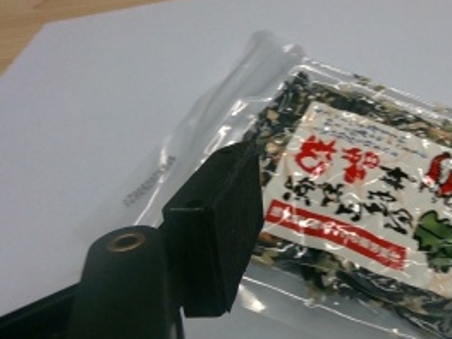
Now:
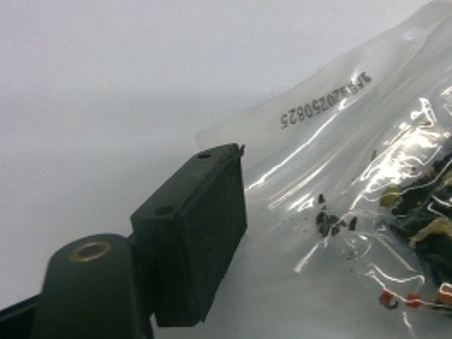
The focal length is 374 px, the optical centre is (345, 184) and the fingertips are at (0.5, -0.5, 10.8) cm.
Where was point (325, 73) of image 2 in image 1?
[145, 163]
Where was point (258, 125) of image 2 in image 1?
[112, 211]
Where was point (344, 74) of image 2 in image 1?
[156, 161]
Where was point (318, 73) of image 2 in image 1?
[141, 164]
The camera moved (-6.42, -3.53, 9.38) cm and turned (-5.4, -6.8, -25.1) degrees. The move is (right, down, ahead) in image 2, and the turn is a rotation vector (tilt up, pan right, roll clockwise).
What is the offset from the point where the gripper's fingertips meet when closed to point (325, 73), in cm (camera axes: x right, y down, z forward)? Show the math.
Match in image 1: (145, 163)
Lens distortion: small
Without the rotation = (145, 163) rotated by (5.4, 6.8, 25.1) degrees = (228, 59)
Shift in x = 228 - 325 = -97 px
Pixels from centre = 228 - 345 = -117 px
Depth = (focal length * move right - pixels from centre * move ahead) / shift = (374 * (-6.42) - (-117) * 9.38) / (-97) = (-2401.08 - (-1097.46)) / (-97) = -1303.62 / (-97) = 13.4 cm
Right of the camera = (x - centre x) * depth / focal length = (325 - 345) * 13.4 / 374 = -0.7 cm
Down from the camera = (y - centre y) * depth / focal length = (73 - 184) * 13.4 / 374 = -4.0 cm
Offset = (right, down, depth) - fingertips = (-0.7, -4.0, 13.4) - (0.5, -0.5, 10.8) = (-1.2, -3.5, 2.6) cm
Between the fingers? no
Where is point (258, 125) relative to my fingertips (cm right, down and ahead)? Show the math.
Match in image 1: (112, 211)
Lens distortion: small
Without the rotation = (112, 211) rotated by (5.4, 6.8, 25.1) degrees = (184, 89)
Shift in x = 184 - 258 = -74 px
Pixels from centre = 184 - 345 = -161 px
Depth = (focal length * move right - pixels from centre * move ahead) / shift = (374 * (-6.42) - (-161) * 9.38) / (-74) = (-2401.08 - (-1510.18)) / (-74) = -890.9 / (-74) = 12.0 cm
Right of the camera = (x - centre x) * depth / focal length = (258 - 345) * 12.0 / 374 = -2.8 cm
Down from the camera = (y - centre y) * depth / focal length = (125 - 184) * 12.0 / 374 = -1.9 cm
Offset = (right, down, depth) - fingertips = (-2.8, -1.9, 12.0) - (0.5, -0.5, 10.8) = (-3.3, -1.4, 1.2) cm
Between the fingers? no
